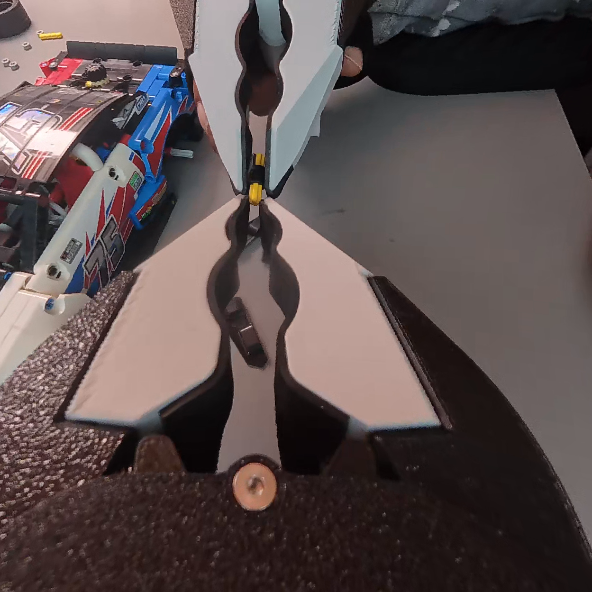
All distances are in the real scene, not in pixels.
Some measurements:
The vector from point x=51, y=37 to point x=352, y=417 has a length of 0.464 m.
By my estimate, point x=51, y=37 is 0.330 m from the camera.
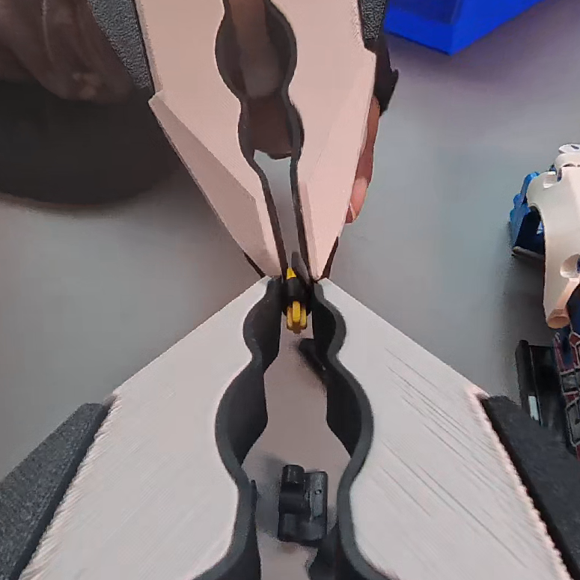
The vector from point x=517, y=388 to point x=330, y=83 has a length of 0.129 m.
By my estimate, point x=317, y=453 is 0.206 m from the camera.
